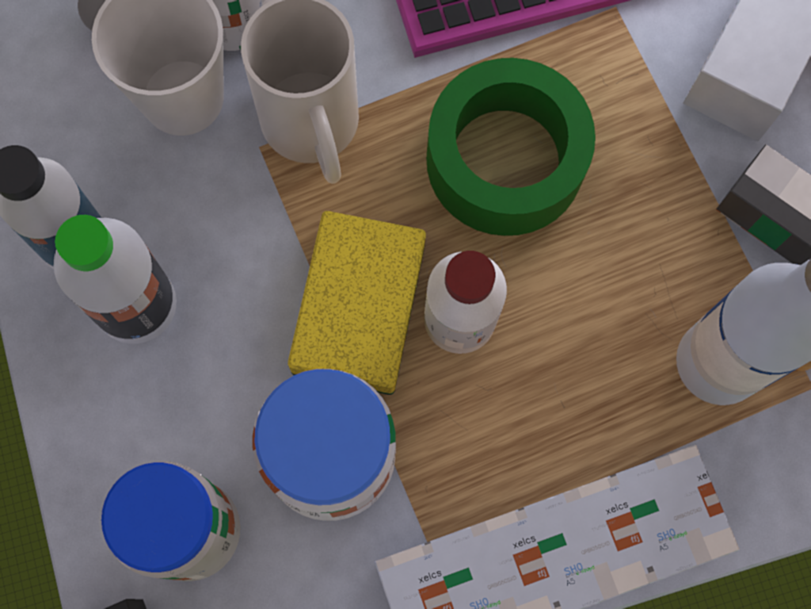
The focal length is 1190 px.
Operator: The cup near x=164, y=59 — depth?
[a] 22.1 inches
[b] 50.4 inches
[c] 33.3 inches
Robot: [c] 33.3 inches
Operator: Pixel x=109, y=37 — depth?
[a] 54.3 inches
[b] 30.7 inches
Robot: [b] 30.7 inches
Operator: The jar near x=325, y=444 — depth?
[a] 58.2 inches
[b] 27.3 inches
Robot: [b] 27.3 inches
